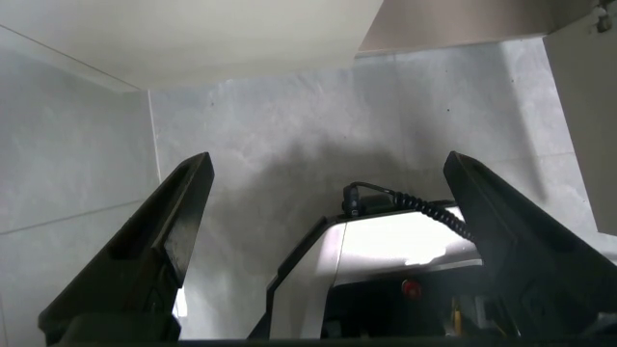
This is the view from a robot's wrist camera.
From the camera's viewpoint, the closer of the surface at column 523, row 50 and the surface at column 330, row 272 is the surface at column 330, row 272.
The segment joining the surface at column 577, row 190 and the surface at column 514, row 70 has a length of 32.4 cm.
In the real scene, the surface at column 523, row 50 and the surface at column 330, row 272 are separated by 68.7 cm, point to point.
Of the surface at column 257, row 15 and the surface at column 254, row 267, the one sitting further away is the surface at column 254, row 267.
The surface at column 504, row 54 and the surface at column 254, row 267 sit about 76.7 cm from each other.
Looking through the camera, the surface at column 514, row 70 is about 72.1 cm away.
